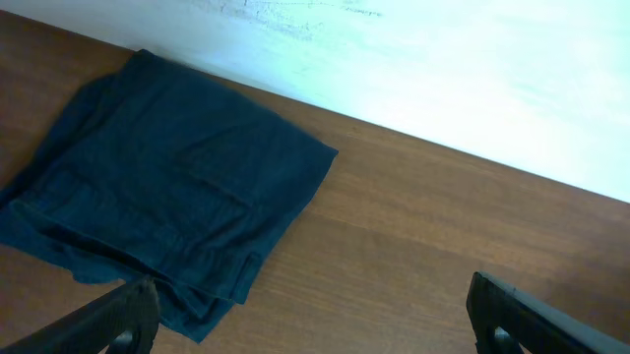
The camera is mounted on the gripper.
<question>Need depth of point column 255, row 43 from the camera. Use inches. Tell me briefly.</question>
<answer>Maybe 14.2 inches.</answer>
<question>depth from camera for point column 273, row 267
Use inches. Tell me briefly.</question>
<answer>14.5 inches.</answer>
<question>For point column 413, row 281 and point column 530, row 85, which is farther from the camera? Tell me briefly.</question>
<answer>Probably point column 413, row 281.</answer>
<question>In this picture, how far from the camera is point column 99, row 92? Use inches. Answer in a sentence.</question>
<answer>The camera is 14.6 inches from point column 99, row 92.</answer>
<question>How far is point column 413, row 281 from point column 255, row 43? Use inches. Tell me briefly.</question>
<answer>About 13.3 inches.</answer>
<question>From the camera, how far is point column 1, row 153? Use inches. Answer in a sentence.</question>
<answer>I'd say 14.2 inches.</answer>
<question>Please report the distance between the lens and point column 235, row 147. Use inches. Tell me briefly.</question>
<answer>Maybe 14.3 inches.</answer>
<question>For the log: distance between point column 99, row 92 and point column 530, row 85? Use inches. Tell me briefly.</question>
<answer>Around 18.7 inches.</answer>
